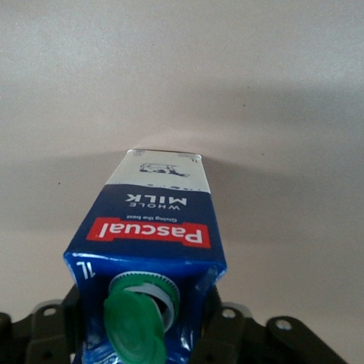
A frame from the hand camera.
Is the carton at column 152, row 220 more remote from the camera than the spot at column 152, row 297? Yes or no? Yes.
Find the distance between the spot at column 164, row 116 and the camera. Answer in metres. 0.289 metres.
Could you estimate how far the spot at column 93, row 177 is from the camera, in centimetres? 31.0 centimetres.
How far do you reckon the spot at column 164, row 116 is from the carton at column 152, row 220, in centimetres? 17.0 centimetres.
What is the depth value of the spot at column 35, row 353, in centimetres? 8.2 centimetres.
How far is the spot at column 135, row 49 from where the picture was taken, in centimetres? 26.9 centimetres.
